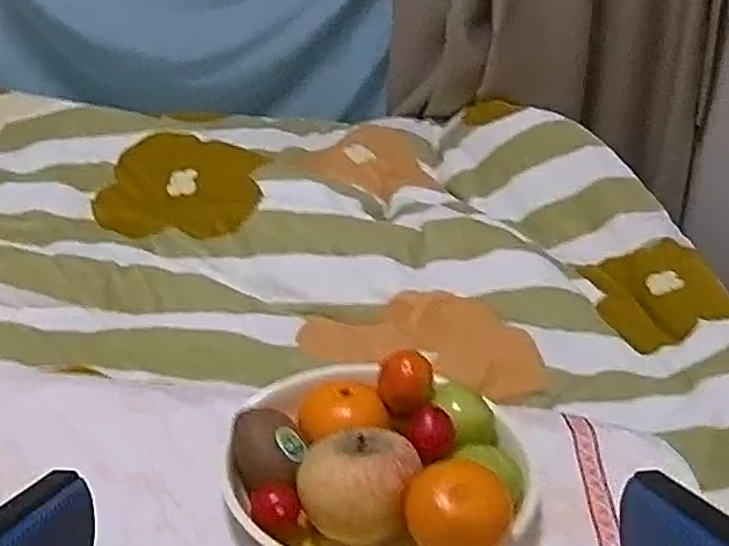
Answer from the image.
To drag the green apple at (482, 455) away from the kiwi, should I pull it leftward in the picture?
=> No
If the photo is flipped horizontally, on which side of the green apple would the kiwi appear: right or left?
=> Right
